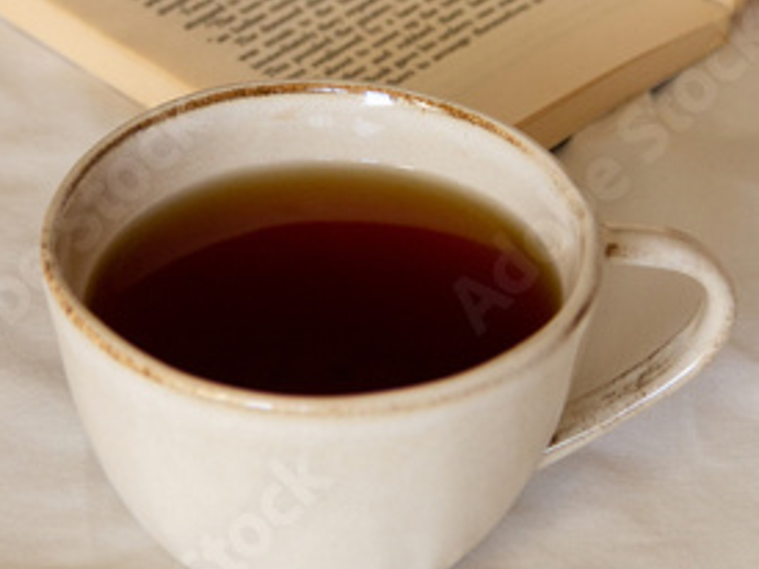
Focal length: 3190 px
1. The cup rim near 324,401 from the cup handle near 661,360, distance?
9 centimetres
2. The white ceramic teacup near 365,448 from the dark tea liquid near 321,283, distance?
6 centimetres
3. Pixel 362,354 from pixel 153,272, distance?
4 centimetres
